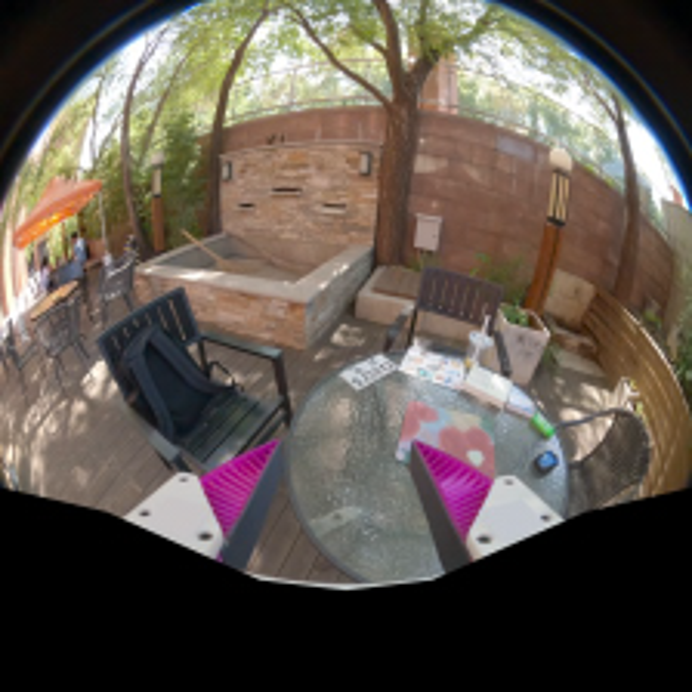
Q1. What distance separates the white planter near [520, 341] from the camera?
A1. 172 centimetres

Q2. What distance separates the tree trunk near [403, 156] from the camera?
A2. 254 centimetres

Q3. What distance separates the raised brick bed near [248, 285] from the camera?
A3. 204 centimetres

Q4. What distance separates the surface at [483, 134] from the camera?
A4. 221 centimetres

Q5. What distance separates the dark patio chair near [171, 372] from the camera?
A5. 89 centimetres

